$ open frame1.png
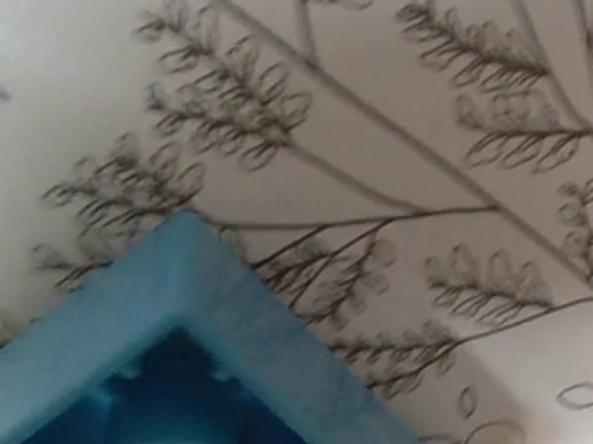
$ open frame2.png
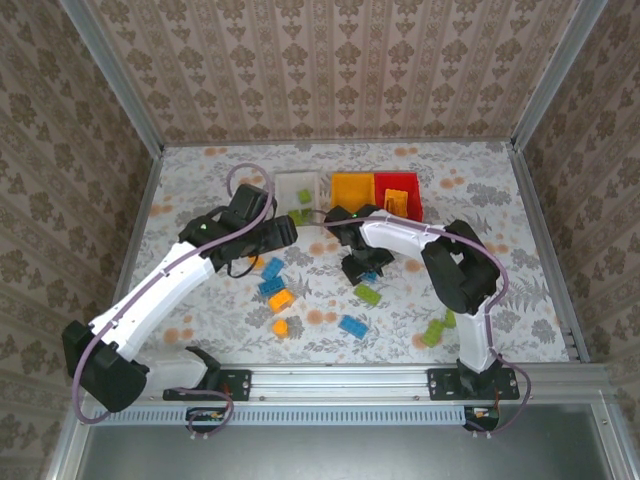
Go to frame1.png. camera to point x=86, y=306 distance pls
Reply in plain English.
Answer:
Estimated at 7.9 centimeters.
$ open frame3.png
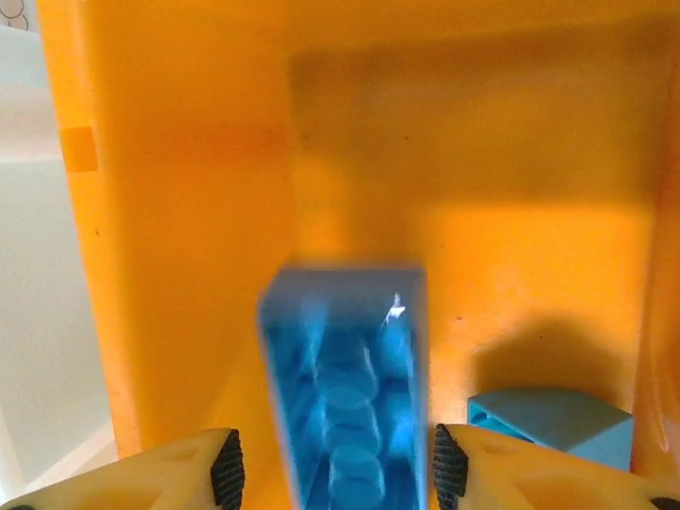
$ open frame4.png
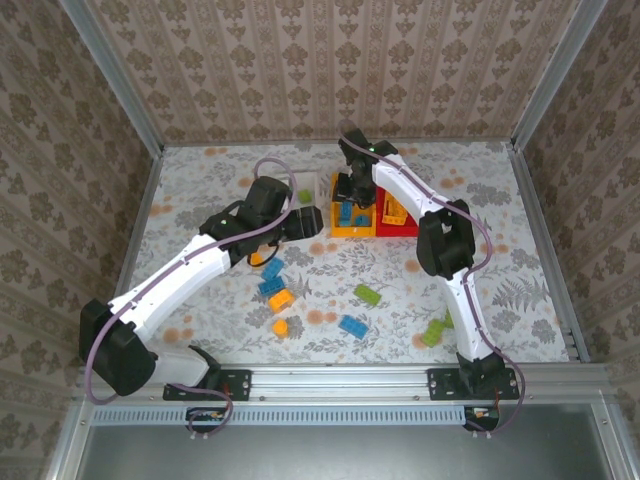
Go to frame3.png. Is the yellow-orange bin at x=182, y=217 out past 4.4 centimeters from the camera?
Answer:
Yes.
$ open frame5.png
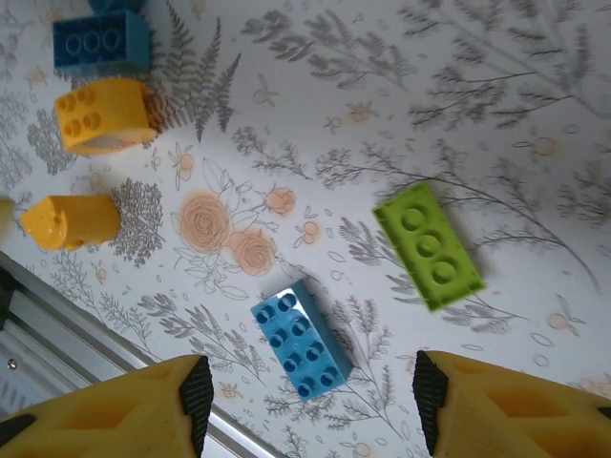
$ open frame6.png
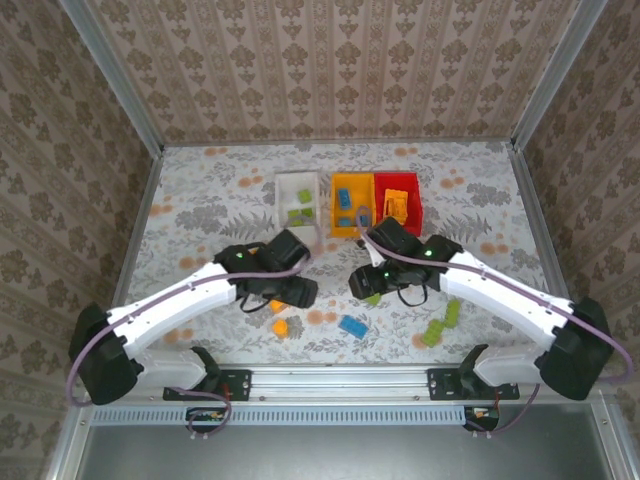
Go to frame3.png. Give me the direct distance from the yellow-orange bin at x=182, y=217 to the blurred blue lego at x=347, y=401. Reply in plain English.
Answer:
5.6 centimeters
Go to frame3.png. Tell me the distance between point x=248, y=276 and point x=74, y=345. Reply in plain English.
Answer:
The distance is about 5.0 centimeters.
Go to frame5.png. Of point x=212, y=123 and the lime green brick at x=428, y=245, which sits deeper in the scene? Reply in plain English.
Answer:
Point x=212, y=123 is the more distant one.
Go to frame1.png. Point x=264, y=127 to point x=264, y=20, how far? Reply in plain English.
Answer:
1.1 centimeters or so.
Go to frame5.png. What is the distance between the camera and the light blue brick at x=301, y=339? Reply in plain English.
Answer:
The depth is 21.6 centimeters.
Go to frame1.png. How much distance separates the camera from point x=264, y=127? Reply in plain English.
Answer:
About 8.0 centimeters from the camera.
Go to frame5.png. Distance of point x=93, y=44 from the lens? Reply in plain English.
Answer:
Around 24.4 centimeters.
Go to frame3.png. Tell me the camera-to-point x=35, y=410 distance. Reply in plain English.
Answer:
Looks like 11.1 centimeters.
